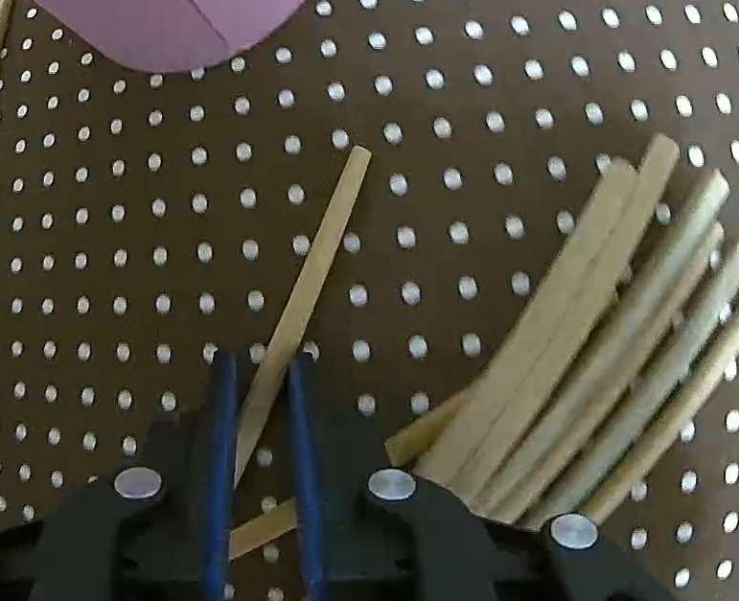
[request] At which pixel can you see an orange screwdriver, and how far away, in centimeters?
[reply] Can't see any orange screwdriver.
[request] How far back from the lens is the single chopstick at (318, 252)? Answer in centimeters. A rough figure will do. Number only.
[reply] 12
